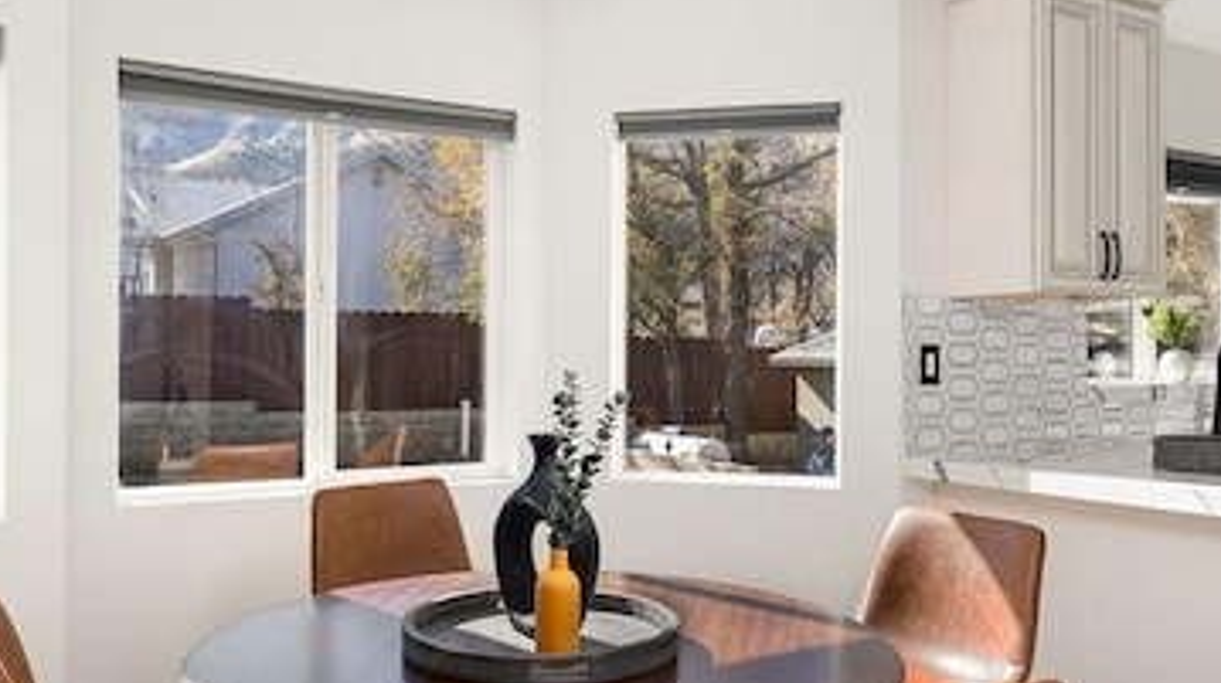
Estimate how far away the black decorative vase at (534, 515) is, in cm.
206.1
